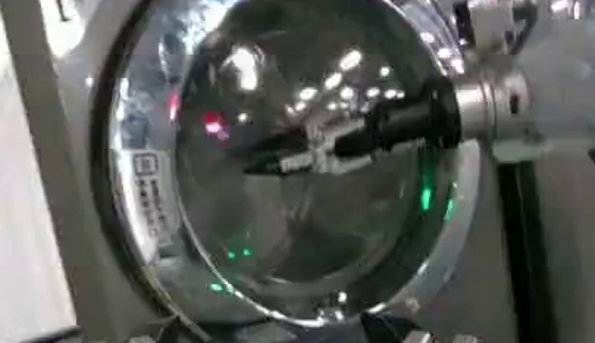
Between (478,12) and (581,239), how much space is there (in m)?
0.523

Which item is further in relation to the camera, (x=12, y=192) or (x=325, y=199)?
(x=12, y=192)

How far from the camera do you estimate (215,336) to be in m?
0.567

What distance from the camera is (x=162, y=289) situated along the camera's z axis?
0.556m

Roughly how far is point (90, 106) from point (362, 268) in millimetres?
420

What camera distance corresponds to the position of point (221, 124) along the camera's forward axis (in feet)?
2.040

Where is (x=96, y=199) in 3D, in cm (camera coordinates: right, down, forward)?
(-23.8, 3.3, 55.4)

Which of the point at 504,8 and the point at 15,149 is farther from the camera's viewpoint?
the point at 15,149

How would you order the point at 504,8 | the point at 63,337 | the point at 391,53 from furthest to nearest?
the point at 63,337, the point at 391,53, the point at 504,8

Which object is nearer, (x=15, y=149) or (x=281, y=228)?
(x=281, y=228)

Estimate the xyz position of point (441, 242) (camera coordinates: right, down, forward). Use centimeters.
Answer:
(19.8, 9.9, 68.8)

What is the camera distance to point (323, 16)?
2.171ft

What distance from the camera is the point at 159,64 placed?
1.839 ft

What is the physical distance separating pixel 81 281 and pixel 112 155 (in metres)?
0.158

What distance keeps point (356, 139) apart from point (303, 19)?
232 millimetres

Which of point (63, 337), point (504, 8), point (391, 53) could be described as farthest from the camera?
point (63, 337)

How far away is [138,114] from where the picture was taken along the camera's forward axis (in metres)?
0.549

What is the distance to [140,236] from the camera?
1.769ft

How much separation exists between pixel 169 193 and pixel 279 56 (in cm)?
23.2

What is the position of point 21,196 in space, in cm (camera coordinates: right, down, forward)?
(-65.2, 5.7, 108.7)

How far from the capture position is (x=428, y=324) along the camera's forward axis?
2.400 feet

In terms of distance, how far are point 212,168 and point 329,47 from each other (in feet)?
0.732

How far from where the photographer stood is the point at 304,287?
0.660m
